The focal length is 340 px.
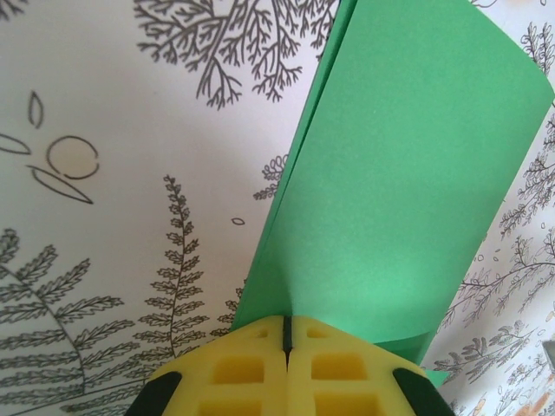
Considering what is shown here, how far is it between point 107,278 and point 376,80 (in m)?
0.07

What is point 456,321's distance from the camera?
0.15m

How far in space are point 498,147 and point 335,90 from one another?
0.249ft

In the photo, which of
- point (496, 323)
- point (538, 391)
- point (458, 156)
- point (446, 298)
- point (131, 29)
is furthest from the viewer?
point (538, 391)

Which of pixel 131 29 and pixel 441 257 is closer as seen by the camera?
pixel 131 29

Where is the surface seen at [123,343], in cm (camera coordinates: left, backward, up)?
(3.3, -7.1, -2.9)

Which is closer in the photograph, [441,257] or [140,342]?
[140,342]

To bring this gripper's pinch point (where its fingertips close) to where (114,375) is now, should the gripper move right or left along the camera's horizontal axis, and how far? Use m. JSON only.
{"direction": "left", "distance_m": 0.038}

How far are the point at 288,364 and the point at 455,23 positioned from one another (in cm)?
9.3

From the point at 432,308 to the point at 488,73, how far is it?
8.6cm

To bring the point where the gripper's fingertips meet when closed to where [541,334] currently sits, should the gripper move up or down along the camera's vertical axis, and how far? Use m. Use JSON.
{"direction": "down", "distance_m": 0.050}

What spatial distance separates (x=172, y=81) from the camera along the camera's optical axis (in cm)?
5.9

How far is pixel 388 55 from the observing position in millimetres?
80

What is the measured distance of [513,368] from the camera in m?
0.22

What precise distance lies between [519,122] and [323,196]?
0.282 feet

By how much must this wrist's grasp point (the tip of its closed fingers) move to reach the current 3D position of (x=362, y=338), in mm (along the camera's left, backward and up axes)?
(-26, -21, -10)

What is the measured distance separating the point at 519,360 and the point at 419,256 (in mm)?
174

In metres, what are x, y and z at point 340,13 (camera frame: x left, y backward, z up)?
(-0.013, -0.070, 0.041)

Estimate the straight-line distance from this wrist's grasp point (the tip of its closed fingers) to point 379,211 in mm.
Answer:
43

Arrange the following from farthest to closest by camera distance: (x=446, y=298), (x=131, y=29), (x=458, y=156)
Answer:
(x=446, y=298)
(x=458, y=156)
(x=131, y=29)

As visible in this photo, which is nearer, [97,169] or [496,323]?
[97,169]

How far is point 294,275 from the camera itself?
0.292ft

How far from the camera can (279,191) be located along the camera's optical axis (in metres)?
0.08

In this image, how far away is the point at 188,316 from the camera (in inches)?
3.04

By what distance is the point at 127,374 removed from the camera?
7.5 cm

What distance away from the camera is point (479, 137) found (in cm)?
10.9

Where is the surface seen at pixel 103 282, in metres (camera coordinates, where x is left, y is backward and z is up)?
(0.034, -0.065, -0.014)
